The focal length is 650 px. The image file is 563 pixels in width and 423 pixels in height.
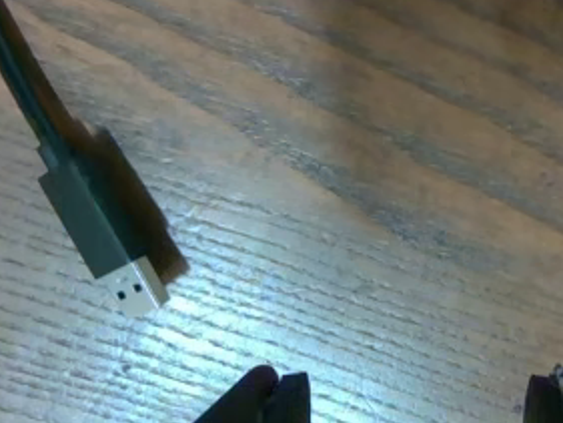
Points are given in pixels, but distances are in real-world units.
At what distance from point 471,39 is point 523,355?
3.30 inches

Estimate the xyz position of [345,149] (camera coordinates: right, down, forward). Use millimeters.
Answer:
(16, -15, 160)

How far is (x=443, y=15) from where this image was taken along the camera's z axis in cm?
15.0

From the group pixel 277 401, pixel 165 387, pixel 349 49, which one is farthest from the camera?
pixel 165 387

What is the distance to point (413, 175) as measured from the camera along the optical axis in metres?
0.16

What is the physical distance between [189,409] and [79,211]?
0.191 feet

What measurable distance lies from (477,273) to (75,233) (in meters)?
0.10

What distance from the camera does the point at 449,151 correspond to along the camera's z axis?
0.514 ft

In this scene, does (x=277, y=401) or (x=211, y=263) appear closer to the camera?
(x=277, y=401)

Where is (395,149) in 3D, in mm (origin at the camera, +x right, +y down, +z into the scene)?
(28, -15, 158)

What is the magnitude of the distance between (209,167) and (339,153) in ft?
0.10

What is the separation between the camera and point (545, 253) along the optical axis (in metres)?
0.16

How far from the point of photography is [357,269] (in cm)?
16.6

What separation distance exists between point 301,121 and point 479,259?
0.06 metres

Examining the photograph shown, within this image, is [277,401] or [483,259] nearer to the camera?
[277,401]

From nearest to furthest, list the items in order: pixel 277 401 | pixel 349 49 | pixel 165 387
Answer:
pixel 277 401
pixel 349 49
pixel 165 387

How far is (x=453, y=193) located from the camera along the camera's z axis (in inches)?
6.25

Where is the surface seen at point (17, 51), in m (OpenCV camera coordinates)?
(-0.060, -0.038, 0.164)

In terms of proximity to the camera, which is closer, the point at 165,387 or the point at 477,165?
the point at 477,165

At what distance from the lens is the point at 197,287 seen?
17.2cm

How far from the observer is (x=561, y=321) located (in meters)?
0.16

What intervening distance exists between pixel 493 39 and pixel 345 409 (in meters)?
0.10

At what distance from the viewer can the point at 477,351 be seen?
16.7 centimetres
